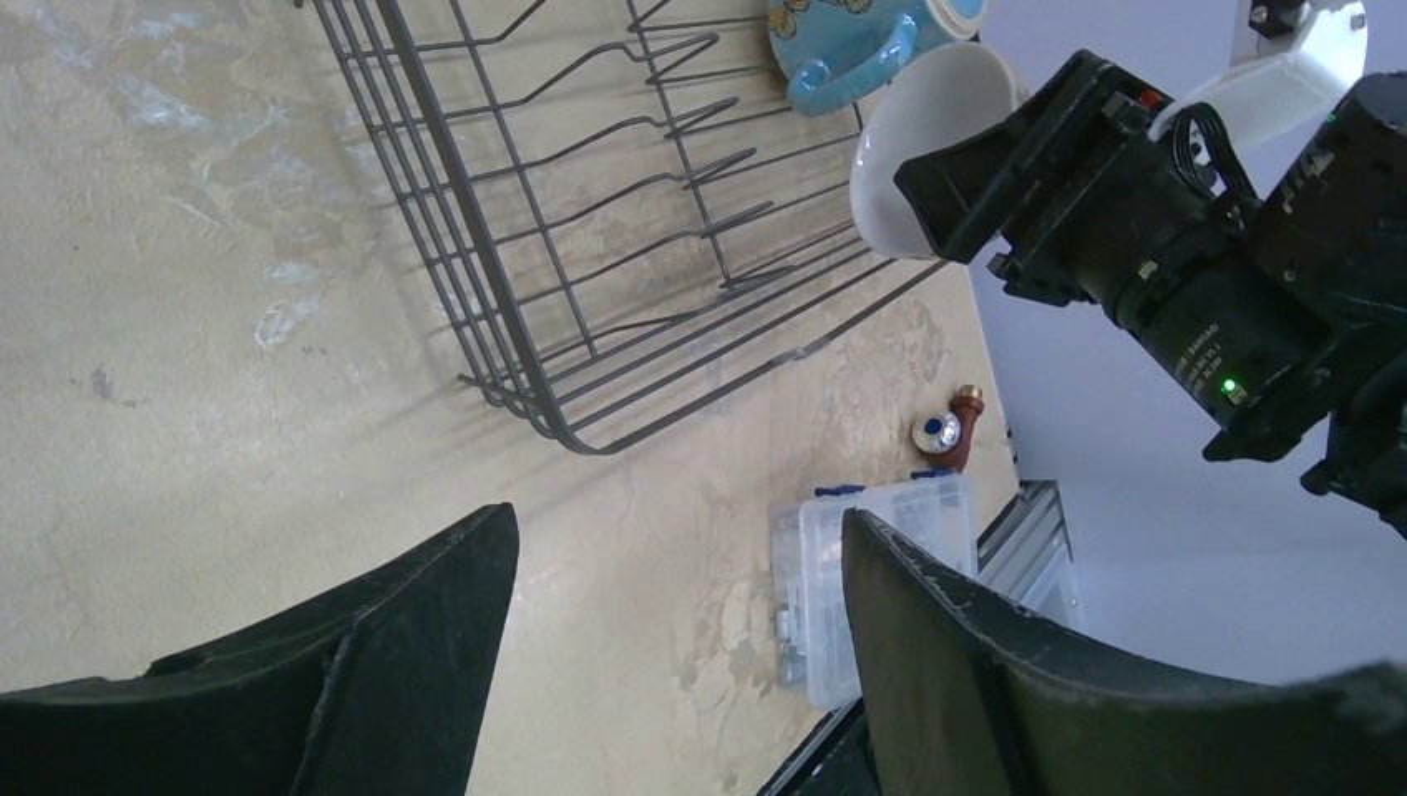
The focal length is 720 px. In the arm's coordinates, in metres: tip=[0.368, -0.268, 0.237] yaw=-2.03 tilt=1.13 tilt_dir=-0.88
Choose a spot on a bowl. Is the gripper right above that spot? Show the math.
Bowl: pixel (920, 140)
Spot straight below the gripper: (362, 505)
Gap right in the picture ≈ 0.227 m
Gap up in the picture ≈ 0.195 m
Picture right, in the arm's axes = (cos(yaw), sin(yaw)) = (cos(-2.03), sin(-2.03)) = (-0.443, -0.896)
Picture up, in the arm's axes = (-sin(yaw), cos(yaw)) = (0.896, -0.443)
Move = gap right × picture right + gap up × picture up = 0.227 × (-0.443, -0.896) + 0.195 × (0.896, -0.443) = (0.074, -0.290) m
Target = tip + move = (0.368, -0.268) + (0.074, -0.290) = (0.442, -0.558) m
Length of the move = √(0.074² + (-0.290)²) = 0.299 m
Lined up (within 0.02 m)? 0.299 ≥ 0.02, so no
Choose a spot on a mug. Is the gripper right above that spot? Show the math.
Mug: pixel (838, 50)
Spot straight below the gripper: (362, 505)
Gap right in the picture ≈ 0.238 m
Gap up in the picture ≈ 0.283 m
Picture right, in the arm's axes = (cos(yaw), sin(yaw)) = (cos(-2.03), sin(-2.03)) = (-0.443, -0.896)
Picture up, in the arm's axes = (-sin(yaw), cos(yaw)) = (0.896, -0.443)
Move = gap right × picture right + gap up × picture up = 0.238 × (-0.443, -0.896) + 0.283 × (0.896, -0.443) = (0.148, -0.339) m
Target = tip + move = (0.368, -0.268) + (0.148, -0.339) = (0.516, -0.607) m
Length of the move = √(0.148² + (-0.339)²) = 0.370 m
Lined up (within 0.02 m)? 0.370 ≥ 0.02, so no
